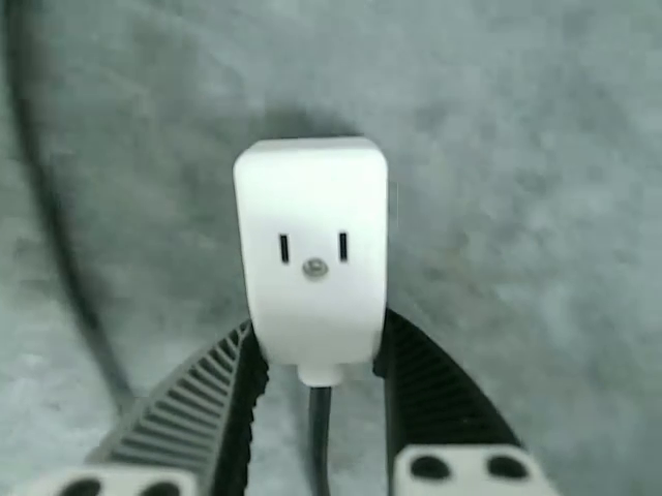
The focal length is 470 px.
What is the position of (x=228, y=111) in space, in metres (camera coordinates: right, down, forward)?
(-0.023, -0.031, 0.105)

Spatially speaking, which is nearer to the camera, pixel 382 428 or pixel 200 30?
pixel 200 30

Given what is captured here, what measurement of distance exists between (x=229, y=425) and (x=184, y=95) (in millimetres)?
70

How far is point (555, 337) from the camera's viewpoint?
0.408 ft

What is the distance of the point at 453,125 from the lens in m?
0.105

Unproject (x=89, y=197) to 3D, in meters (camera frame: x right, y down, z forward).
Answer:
(-0.057, -0.012, 0.112)

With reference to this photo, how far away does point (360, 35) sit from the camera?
98mm

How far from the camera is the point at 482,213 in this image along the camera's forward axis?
11.2 cm

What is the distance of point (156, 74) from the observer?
10.2cm

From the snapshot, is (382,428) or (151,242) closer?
(151,242)

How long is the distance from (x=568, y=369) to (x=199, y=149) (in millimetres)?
112

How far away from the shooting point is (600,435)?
13.6 centimetres

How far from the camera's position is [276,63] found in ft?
0.331

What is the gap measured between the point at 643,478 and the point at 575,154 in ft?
0.352

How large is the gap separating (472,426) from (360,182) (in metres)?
0.049

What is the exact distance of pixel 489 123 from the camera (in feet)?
0.342

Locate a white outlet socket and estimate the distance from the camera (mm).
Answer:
(310,243), 95 mm
